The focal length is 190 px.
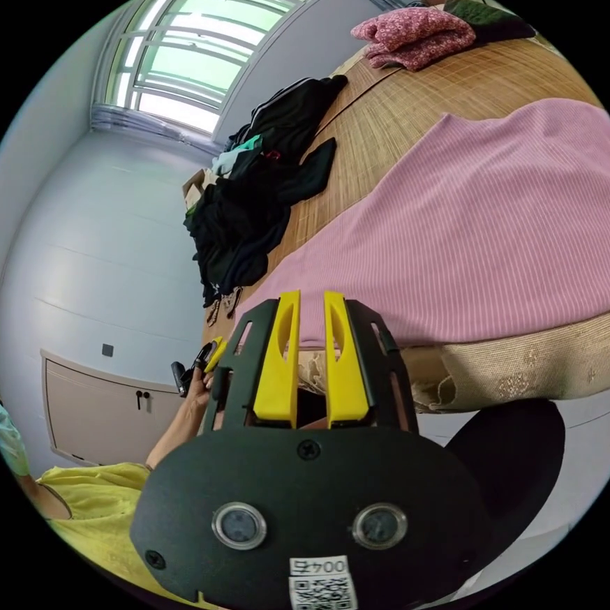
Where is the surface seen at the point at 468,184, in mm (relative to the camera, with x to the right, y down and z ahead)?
(153, -113, 119)

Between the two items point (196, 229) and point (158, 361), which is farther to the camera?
point (158, 361)

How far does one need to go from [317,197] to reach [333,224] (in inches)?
5.96

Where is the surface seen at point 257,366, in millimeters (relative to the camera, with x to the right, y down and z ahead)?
(-19, 24, 75)

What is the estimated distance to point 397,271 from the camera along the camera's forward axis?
0.599 feet

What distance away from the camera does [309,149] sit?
50.9 centimetres

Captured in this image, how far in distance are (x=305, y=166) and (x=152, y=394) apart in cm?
183.8

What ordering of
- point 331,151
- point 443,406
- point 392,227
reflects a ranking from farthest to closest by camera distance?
point 331,151, point 392,227, point 443,406

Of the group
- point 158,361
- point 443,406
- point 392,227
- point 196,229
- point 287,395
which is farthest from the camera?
point 158,361

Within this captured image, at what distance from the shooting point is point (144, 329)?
1266 millimetres

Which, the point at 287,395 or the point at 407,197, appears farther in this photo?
the point at 407,197

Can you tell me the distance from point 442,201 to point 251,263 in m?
0.51

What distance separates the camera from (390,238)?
0.651 ft

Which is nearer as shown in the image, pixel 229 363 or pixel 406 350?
pixel 229 363

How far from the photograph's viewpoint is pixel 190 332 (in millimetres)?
1500

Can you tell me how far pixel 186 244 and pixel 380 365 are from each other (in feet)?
6.45

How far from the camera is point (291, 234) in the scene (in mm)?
451

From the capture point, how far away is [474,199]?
118mm

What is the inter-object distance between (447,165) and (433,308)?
158 mm

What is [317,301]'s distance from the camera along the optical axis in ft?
0.90

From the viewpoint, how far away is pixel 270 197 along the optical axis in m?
0.49

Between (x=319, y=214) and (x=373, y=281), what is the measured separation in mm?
235

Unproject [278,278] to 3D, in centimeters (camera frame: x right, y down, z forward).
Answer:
(-5.7, -5.5, 40.3)
